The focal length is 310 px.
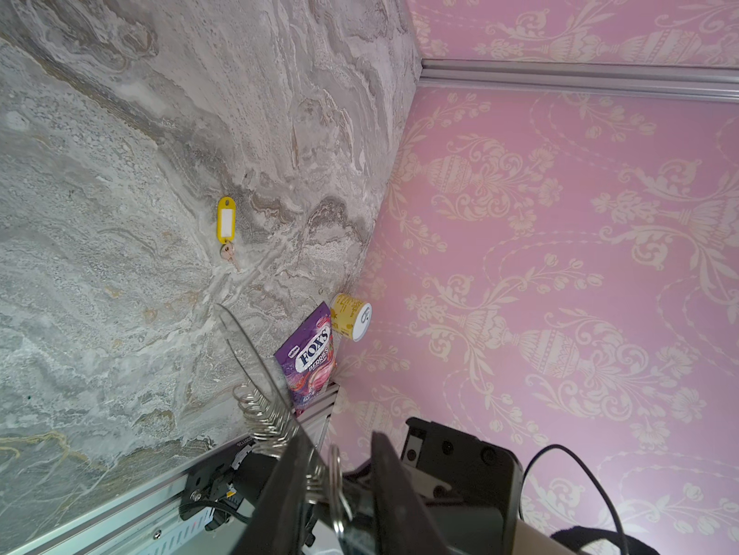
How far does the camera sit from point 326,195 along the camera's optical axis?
49.0cm

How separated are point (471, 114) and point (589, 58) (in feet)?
0.67

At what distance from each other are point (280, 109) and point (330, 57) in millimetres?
116

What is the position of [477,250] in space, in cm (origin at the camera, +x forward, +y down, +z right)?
(68.4, -5.4, 22.5)

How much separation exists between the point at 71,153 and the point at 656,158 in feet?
2.66

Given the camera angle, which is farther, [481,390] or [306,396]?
[481,390]

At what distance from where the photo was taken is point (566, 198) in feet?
2.08

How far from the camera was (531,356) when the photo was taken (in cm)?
63.8

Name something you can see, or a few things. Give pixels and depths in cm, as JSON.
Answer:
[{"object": "keys", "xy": [225, 225], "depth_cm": 32.8}, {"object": "purple candy pouch", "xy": [313, 355], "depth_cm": 54.6}]

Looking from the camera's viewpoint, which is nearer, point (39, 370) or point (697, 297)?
point (39, 370)

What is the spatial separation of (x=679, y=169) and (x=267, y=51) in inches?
26.84

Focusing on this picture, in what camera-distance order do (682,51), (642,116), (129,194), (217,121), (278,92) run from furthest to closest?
1. (642,116)
2. (682,51)
3. (278,92)
4. (217,121)
5. (129,194)

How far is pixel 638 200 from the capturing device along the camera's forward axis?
1.950 feet

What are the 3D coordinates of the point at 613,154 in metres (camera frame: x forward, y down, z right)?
(0.610, -0.210, 0.441)

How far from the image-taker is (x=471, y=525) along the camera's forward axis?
130mm

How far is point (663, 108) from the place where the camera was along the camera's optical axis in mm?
588

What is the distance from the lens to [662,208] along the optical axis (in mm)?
582

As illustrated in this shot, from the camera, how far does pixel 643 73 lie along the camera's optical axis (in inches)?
22.62
